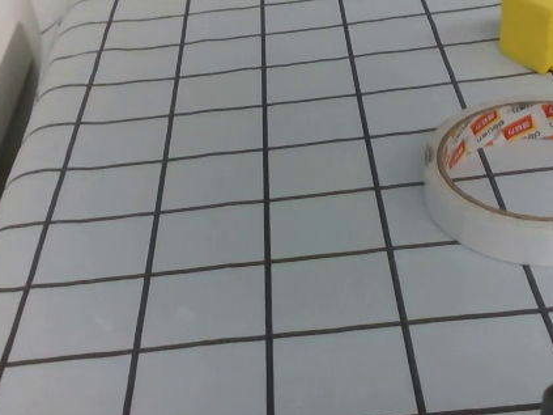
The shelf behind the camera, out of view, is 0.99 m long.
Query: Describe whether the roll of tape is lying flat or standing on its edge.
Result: The roll of tape is lying flat on its side.
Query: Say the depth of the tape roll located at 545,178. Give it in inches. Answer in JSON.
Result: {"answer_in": 13.9}
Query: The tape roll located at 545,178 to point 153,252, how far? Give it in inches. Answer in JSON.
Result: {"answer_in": 7.0}
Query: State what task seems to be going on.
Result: No task is clearly under way, though the camera may be moving over the surface to reach one of the objects.
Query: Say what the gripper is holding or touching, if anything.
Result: The gripper doesn't appear to be holding or touching anything in view.
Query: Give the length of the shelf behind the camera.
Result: The shelf is 0.99 m long.
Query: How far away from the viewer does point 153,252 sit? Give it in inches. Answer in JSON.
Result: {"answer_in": 13.7}
